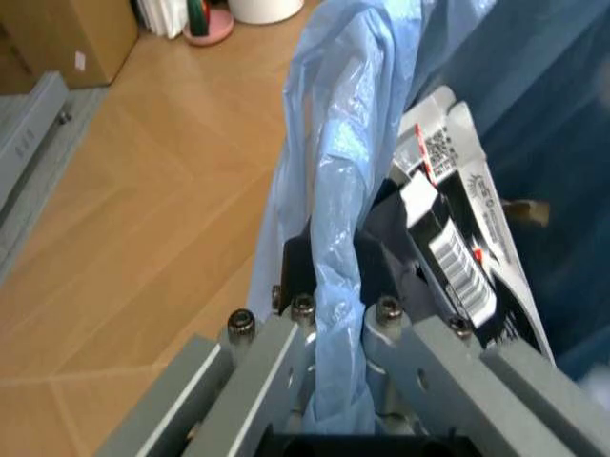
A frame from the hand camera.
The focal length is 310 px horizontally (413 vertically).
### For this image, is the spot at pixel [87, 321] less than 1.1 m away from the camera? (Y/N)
Y

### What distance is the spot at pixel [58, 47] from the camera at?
roughly 1.054 m

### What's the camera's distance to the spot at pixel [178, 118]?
roughly 1.001 m

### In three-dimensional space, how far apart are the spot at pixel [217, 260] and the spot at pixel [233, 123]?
roughly 0.403 m

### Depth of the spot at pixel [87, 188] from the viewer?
roughly 0.861 m

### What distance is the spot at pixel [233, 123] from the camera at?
roughly 0.967 m

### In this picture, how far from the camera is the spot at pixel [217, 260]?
roughly 0.700 m

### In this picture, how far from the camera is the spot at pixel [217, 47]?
roughly 1.246 m

